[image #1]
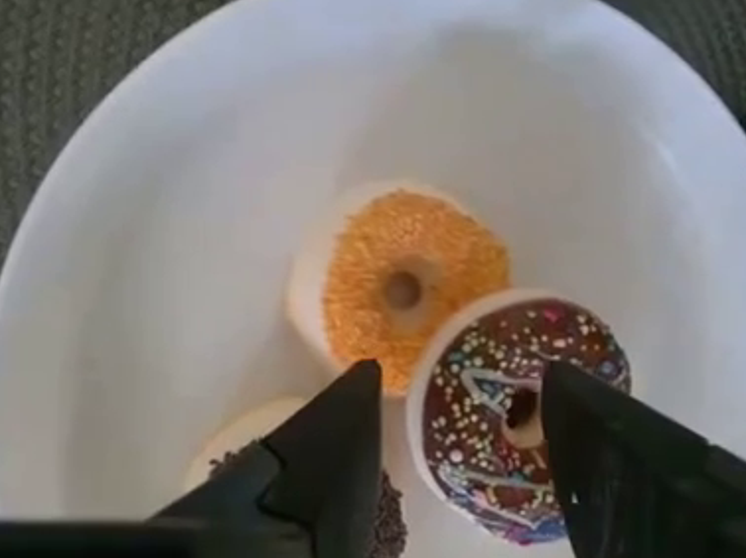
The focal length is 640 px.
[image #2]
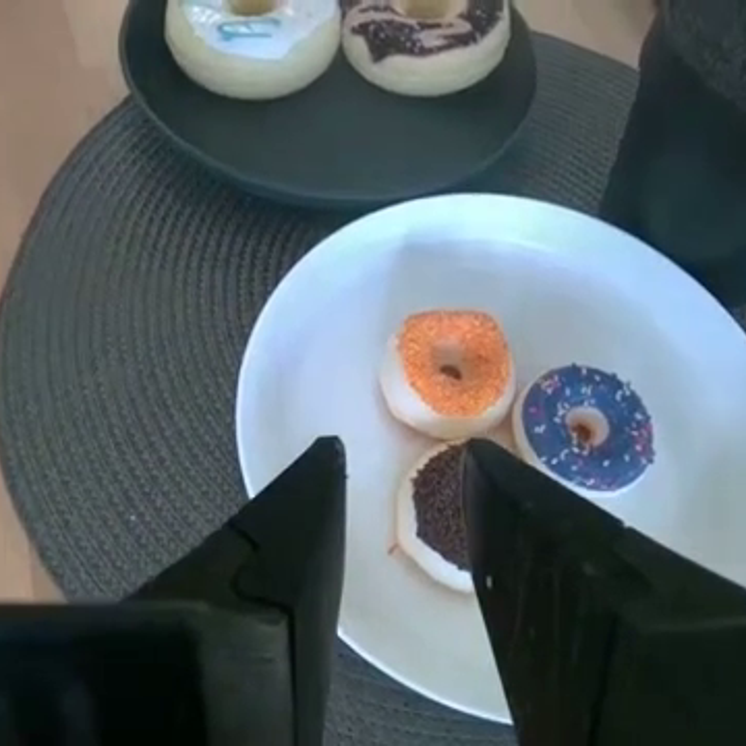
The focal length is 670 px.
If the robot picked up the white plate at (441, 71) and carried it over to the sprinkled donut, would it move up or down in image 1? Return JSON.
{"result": "down"}
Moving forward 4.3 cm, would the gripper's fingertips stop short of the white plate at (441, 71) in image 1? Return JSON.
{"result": true}
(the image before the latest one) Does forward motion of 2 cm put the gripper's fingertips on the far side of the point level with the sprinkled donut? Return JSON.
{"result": true}
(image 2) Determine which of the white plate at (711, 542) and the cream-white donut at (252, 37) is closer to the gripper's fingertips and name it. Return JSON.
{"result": "white plate"}
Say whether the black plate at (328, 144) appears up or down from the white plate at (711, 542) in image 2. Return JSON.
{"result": "up"}
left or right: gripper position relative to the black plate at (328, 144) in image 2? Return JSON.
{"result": "right"}
